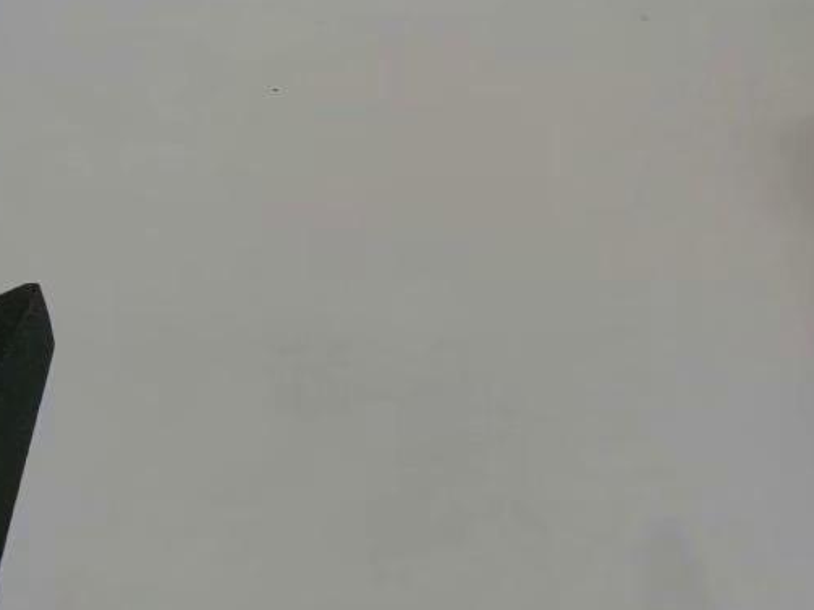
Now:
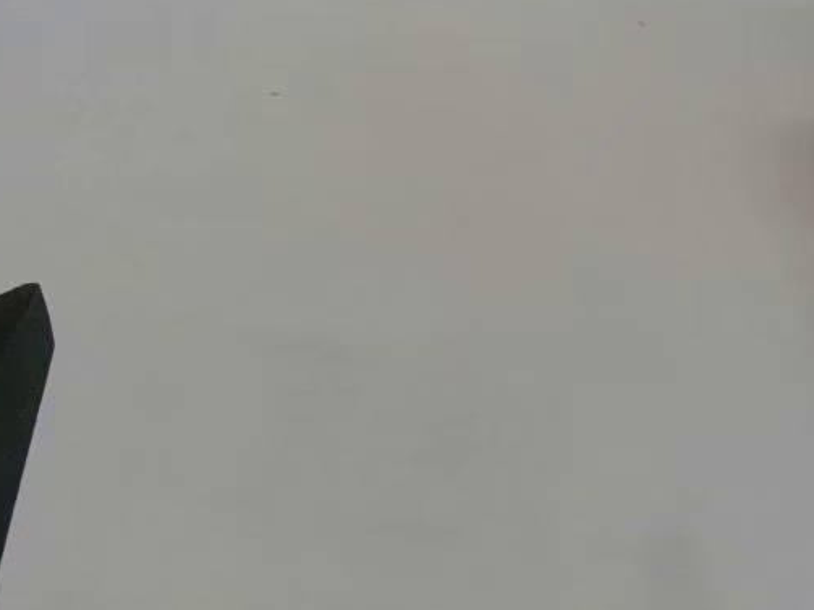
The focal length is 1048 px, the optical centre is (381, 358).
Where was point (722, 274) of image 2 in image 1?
[726, 272]
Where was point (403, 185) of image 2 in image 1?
[405, 182]
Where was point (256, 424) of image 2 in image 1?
[256, 424]
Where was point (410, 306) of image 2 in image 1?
[411, 304]
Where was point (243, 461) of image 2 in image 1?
[243, 461]
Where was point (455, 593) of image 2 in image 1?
[457, 594]
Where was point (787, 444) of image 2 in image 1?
[791, 444]
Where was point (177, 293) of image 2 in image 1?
[176, 291]
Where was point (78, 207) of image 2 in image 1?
[77, 204]
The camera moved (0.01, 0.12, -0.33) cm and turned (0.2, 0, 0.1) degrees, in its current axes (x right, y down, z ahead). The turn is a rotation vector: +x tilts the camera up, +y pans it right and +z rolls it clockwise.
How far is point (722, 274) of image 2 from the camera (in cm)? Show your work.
Match in image 1: (726, 272)
Lens distortion: small
Without the rotation = (726, 272) rotated by (-0.2, 0, -0.1) degrees = (726, 275)
Parallax in x = 726 - 722 = 4 px, too small to triangulate
Depth: about 42.7 cm
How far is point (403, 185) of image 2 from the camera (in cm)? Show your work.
Match in image 1: (405, 182)
Lens distortion: small
Without the rotation = (405, 182) rotated by (-0.2, 0, -0.1) degrees = (405, 186)
Parallax in x = 405 - 403 = 2 px, too small to triangulate
Depth: about 45.9 cm
